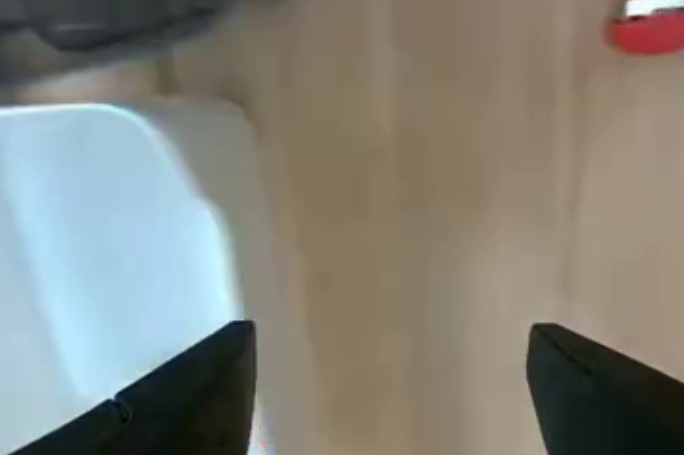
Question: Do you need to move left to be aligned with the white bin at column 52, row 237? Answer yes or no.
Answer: yes

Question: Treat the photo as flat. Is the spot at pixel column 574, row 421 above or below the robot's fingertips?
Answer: In the photo, the spot at pixel column 574, row 421 is below the robot's fingertips.

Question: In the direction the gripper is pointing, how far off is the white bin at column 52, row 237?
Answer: Looks like 0.179 m.

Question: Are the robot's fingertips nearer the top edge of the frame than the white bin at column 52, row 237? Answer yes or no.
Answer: No.

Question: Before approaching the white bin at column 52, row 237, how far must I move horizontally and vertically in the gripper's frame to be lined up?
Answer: It's 0.146 m left and 0.036 m down in the gripper's frame.

